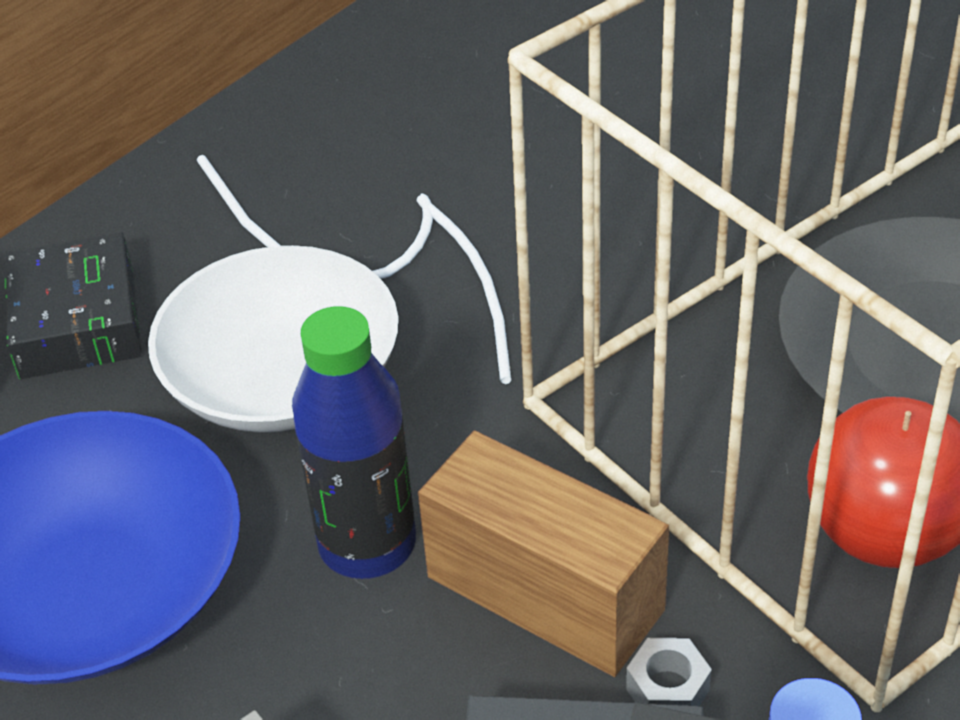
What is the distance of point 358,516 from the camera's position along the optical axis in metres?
0.78

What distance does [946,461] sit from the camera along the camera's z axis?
0.75 metres

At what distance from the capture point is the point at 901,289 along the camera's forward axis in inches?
36.41

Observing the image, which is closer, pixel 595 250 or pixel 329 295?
pixel 595 250

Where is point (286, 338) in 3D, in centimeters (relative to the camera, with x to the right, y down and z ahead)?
(-10.6, -1.2, 92.1)

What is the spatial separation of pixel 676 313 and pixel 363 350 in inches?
9.97

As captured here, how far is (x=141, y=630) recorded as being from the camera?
2.588 feet

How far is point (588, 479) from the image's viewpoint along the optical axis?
0.85 meters

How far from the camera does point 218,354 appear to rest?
912 mm

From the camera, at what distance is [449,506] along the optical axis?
75.4 cm

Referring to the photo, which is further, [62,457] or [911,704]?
[62,457]

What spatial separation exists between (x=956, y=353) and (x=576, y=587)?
0.711 feet

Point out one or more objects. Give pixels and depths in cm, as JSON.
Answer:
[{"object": "nut", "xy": [672, 661], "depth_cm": 75.8}]

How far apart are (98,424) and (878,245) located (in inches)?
17.02

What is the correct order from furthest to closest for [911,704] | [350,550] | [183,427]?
[183,427] > [350,550] > [911,704]

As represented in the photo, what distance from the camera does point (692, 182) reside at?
0.66m

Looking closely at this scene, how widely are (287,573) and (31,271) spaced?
0.25m

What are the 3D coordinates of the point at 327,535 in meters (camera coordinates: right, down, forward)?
(-0.072, 0.082, 0.794)
